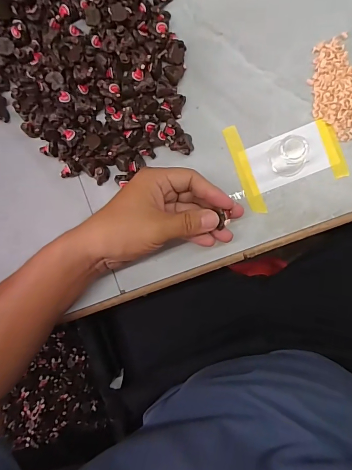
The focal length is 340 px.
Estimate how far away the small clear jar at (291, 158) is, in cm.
34.0
